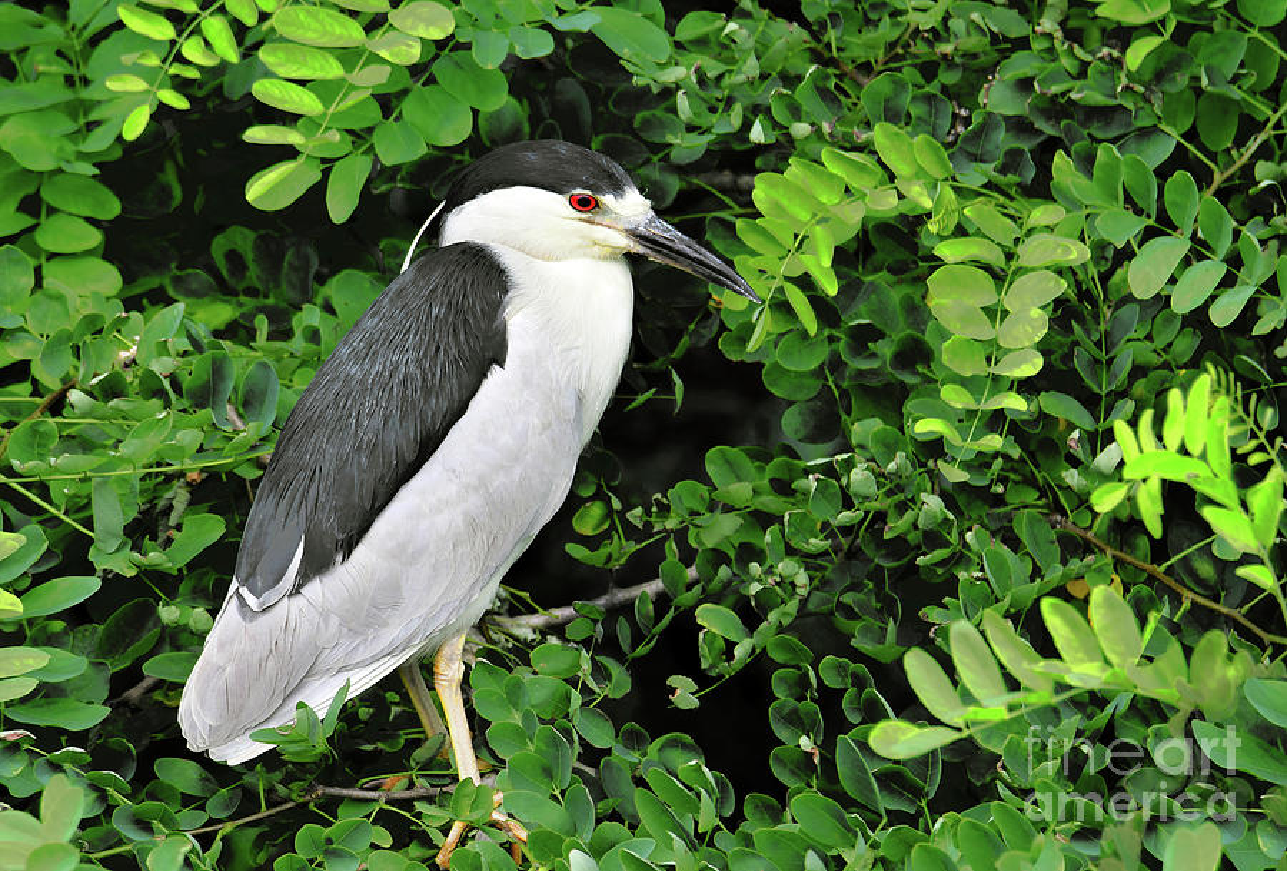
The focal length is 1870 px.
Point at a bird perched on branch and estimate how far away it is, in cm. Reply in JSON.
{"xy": [432, 445], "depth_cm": 99.7}
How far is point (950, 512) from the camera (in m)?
0.883
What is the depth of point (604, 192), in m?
1.019
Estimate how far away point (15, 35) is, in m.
1.035
